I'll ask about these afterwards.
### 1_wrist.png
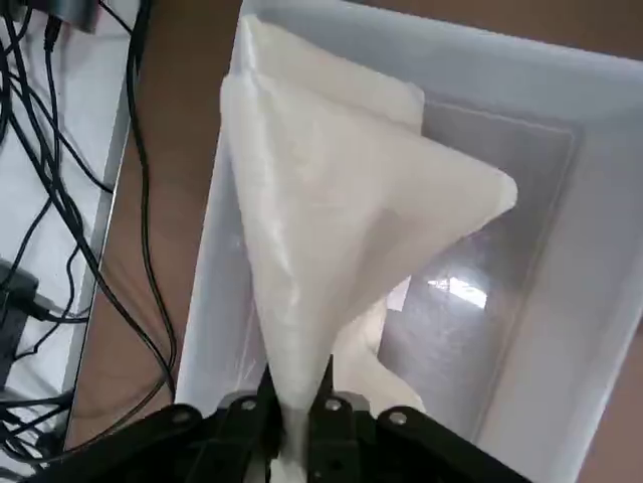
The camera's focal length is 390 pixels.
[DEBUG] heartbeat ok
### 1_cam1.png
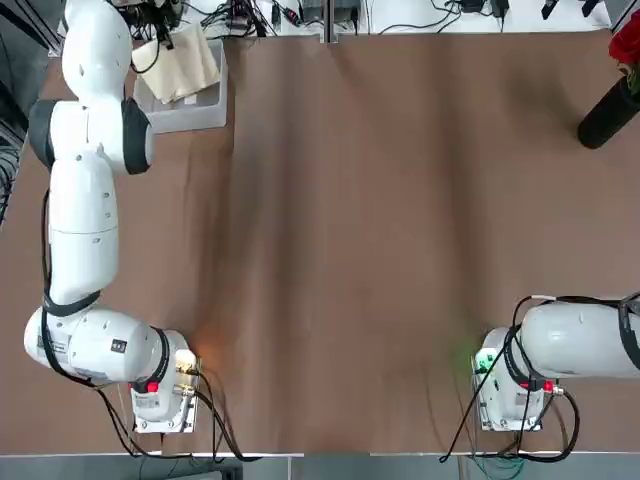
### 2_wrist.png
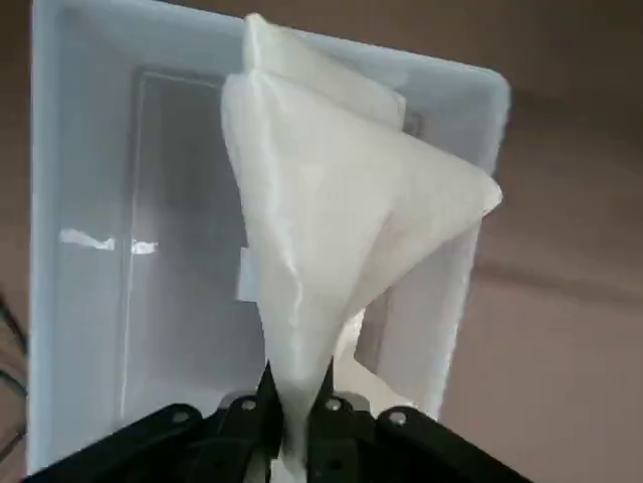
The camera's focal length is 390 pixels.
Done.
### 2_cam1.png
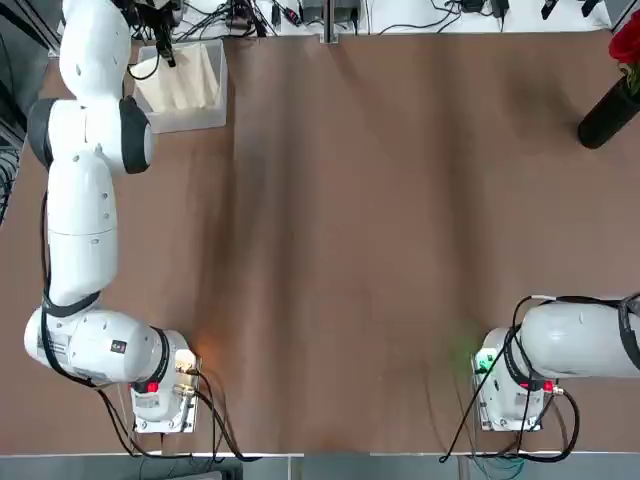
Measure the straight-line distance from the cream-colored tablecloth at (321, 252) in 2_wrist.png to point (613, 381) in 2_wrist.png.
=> ~15.3 inches.
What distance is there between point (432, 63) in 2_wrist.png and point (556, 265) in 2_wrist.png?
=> ~9.2 inches.
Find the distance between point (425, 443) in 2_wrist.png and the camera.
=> ~3.6 inches.
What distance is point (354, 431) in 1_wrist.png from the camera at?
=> ~3.7 inches.
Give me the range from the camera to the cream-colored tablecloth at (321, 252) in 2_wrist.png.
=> ~5.2 inches.
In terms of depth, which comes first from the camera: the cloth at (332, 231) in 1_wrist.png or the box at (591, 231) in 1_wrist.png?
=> The cloth.
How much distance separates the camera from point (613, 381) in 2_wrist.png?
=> ~14.6 inches.
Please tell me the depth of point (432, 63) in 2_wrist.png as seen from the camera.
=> ~7.9 inches.
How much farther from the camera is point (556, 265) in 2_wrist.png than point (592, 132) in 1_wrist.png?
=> 3.0 inches.
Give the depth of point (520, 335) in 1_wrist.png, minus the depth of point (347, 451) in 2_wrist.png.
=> 8.8 inches.
